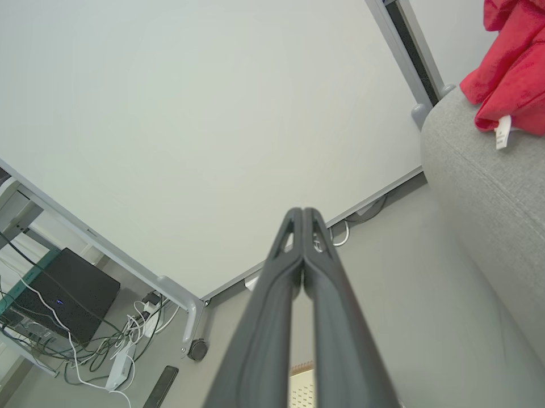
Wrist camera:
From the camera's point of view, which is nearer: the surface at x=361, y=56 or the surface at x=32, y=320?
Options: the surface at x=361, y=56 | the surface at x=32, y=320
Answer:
the surface at x=361, y=56
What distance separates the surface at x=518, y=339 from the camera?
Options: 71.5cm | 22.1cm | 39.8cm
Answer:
39.8cm
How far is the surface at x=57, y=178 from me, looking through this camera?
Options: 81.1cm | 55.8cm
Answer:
81.1cm
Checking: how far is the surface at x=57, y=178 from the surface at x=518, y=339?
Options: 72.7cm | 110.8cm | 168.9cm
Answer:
110.8cm
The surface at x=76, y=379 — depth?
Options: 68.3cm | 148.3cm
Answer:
148.3cm
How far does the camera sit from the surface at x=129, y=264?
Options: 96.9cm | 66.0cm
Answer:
96.9cm
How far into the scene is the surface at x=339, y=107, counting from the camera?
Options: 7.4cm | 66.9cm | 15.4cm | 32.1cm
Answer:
66.9cm
